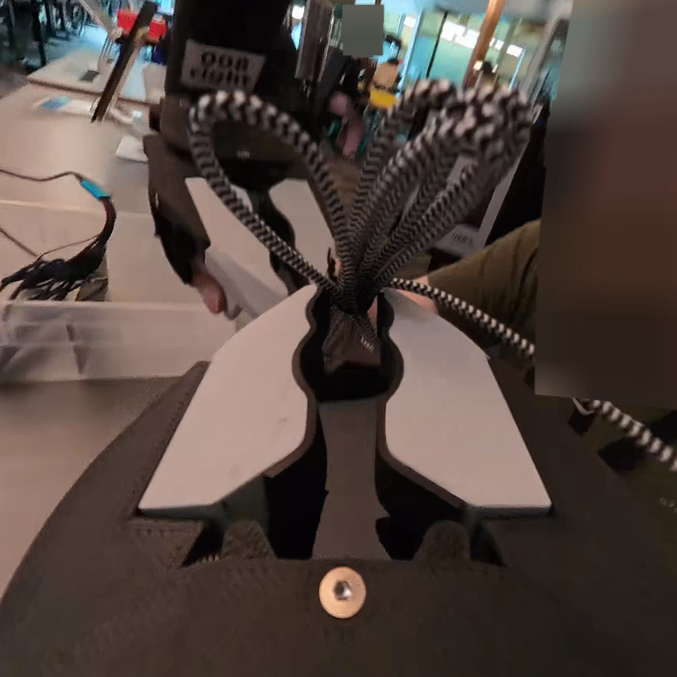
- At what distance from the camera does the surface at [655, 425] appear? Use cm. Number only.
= 31.3
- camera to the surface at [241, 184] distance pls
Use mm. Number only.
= 214
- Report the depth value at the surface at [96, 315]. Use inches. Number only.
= 14.0
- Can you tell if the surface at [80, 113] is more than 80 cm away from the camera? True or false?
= true
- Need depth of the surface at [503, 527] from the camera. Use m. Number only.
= 0.062
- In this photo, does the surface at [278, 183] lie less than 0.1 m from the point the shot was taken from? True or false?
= false
